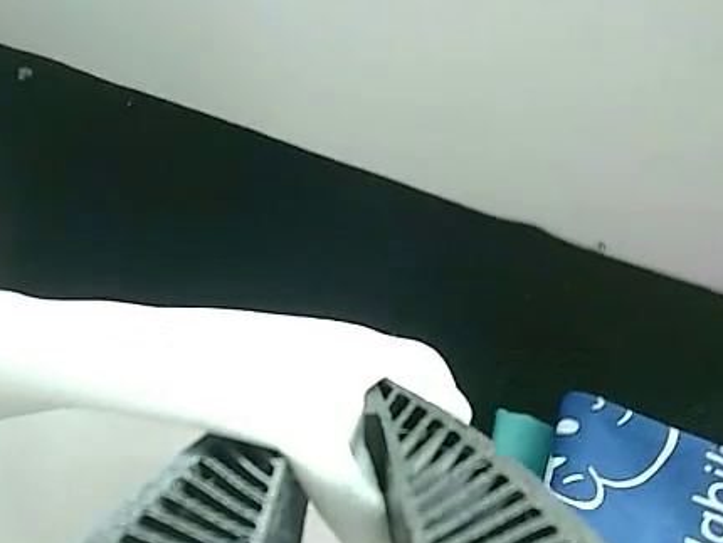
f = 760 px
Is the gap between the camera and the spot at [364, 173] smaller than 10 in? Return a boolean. false
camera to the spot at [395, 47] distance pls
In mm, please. 463
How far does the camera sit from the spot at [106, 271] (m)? 0.432
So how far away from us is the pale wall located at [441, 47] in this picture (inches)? 18.1
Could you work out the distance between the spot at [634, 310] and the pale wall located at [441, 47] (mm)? 217
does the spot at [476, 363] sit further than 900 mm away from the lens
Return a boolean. false
